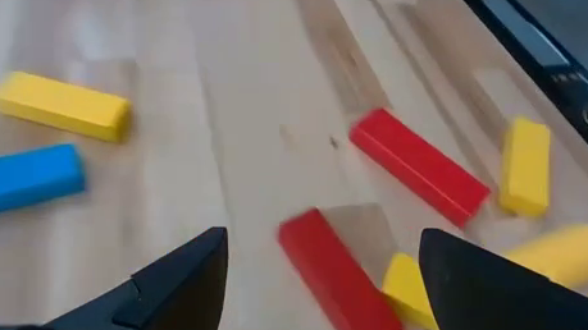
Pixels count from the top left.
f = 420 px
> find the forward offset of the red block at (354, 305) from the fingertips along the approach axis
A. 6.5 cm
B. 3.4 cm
A. 6.5 cm
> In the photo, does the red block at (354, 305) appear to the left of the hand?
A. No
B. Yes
A. No
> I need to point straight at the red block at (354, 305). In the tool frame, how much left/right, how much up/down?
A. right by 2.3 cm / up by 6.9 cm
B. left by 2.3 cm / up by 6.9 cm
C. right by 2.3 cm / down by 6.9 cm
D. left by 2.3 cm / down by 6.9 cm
C. right by 2.3 cm / down by 6.9 cm
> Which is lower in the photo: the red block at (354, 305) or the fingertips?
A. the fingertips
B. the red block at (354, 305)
B. the red block at (354, 305)
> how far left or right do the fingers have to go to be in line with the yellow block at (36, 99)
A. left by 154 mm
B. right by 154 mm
A. left by 154 mm
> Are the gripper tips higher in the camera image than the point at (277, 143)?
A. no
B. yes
A. no
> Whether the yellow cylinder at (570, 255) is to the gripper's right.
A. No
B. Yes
B. Yes
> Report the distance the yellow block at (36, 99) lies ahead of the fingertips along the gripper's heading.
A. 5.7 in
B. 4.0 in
A. 5.7 in
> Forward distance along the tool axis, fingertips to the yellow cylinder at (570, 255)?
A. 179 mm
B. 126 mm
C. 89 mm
C. 89 mm
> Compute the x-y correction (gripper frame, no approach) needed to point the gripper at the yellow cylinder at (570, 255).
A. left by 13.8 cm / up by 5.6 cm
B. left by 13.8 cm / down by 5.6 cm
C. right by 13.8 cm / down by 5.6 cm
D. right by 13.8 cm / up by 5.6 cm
C. right by 13.8 cm / down by 5.6 cm
